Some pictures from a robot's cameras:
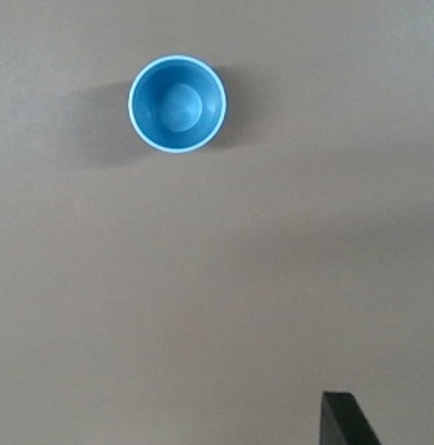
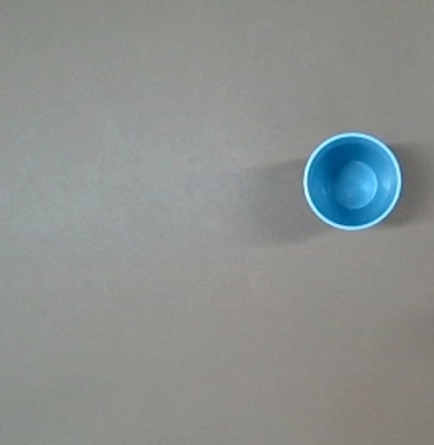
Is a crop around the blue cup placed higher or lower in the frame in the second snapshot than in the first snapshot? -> lower
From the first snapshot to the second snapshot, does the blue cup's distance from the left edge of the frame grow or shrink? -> grow
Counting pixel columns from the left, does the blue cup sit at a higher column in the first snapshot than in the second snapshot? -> no
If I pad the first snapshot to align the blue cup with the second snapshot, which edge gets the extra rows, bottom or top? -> top
